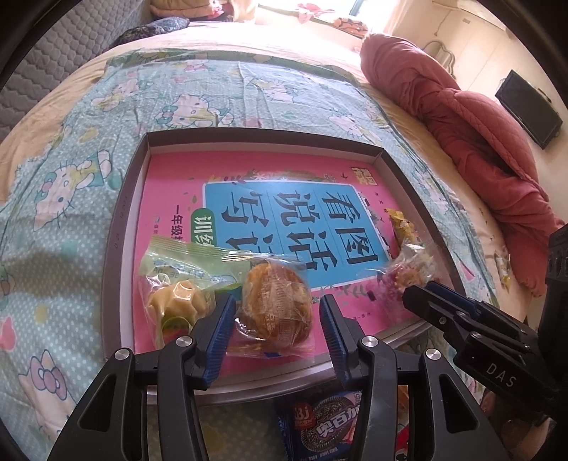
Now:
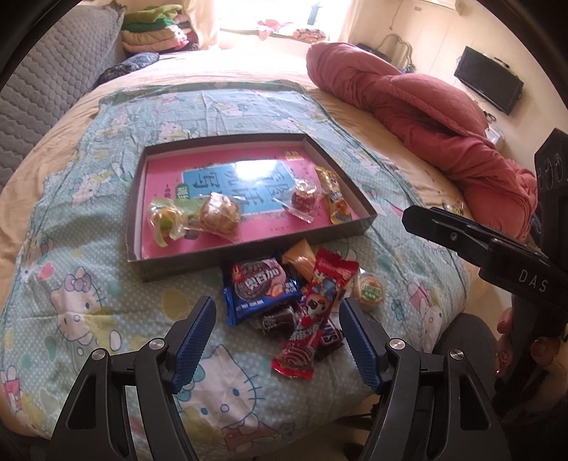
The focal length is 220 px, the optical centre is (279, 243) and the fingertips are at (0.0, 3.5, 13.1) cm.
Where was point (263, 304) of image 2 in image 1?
[336, 452]
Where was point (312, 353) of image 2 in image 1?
out of view
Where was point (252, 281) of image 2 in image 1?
[327, 426]
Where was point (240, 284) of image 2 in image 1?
[309, 431]
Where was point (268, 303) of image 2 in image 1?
[344, 449]
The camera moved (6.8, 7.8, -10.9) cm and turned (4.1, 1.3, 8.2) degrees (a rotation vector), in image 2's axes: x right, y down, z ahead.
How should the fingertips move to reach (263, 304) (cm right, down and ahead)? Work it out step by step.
In image 1: (336, 452)
Lens distortion: too large to triangulate
Estimated depth: about 18.7 cm
Right of the camera: about -1.4 cm
Down from the camera: about 5.4 cm
From the fingertips = (right, down, depth) - fingertips = (-1.4, 5.4, 18.7) - (0.0, 3.5, 13.1) = (-1.4, 1.9, 5.6) cm
Would the fingertips close on that exact spot? no
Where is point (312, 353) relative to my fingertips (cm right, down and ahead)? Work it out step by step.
In image 1: out of view, so can't triangulate
Estimated depth: about 16.8 cm
Right of the camera: about 2.8 cm
Down from the camera: about 9.4 cm
From the fingertips = (right, down, depth) - fingertips = (2.8, 9.4, 16.8) - (0.0, 3.5, 13.1) = (2.8, 5.9, 3.7) cm
Would the fingertips close on that exact spot? no
